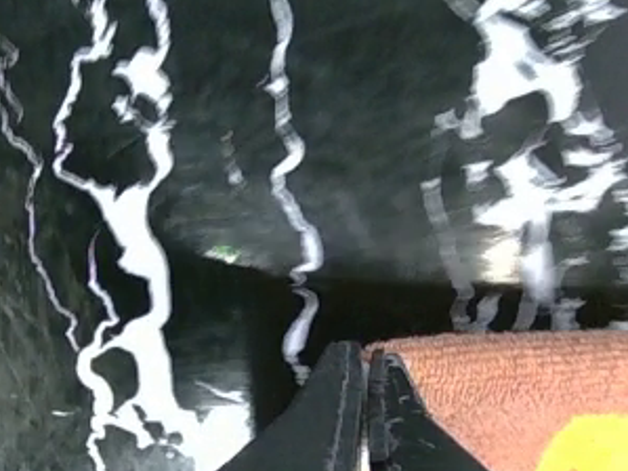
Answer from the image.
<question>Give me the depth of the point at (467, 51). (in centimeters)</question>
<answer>Around 20.2 cm.</answer>
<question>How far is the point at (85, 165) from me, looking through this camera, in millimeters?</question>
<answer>Around 178 mm.</answer>
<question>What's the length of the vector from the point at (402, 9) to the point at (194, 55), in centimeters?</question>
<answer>Around 5.1 cm.</answer>
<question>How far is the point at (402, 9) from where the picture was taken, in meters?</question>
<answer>Around 0.195 m.</answer>
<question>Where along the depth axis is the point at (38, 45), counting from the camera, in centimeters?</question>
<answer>Around 17.3 cm.</answer>
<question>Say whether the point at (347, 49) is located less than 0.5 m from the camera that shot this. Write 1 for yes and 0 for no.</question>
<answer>1</answer>
